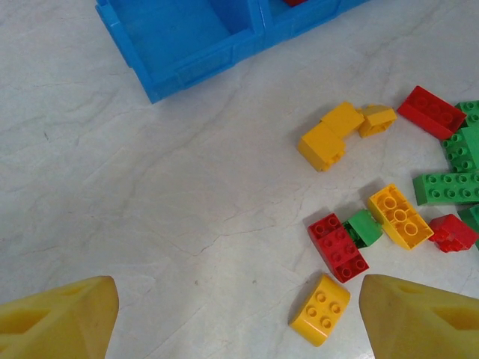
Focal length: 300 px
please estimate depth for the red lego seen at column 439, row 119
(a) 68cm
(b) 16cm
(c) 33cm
(c)

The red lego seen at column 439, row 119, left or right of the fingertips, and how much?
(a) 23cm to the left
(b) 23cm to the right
(b)

